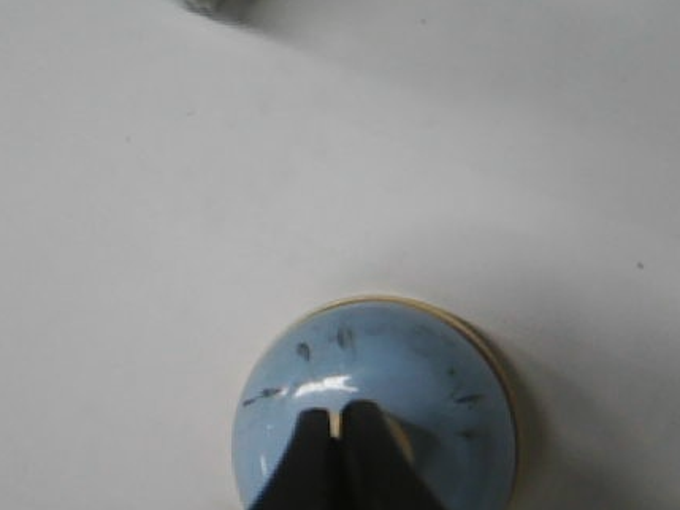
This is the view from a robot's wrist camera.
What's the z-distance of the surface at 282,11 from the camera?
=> roughly 8.0 inches
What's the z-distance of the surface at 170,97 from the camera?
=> roughly 8.1 inches
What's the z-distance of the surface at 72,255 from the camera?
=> roughly 8.0 inches
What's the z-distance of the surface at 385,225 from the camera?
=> roughly 7.6 inches
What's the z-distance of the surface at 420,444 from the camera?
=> roughly 5.9 inches
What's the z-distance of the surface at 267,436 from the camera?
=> roughly 6.1 inches
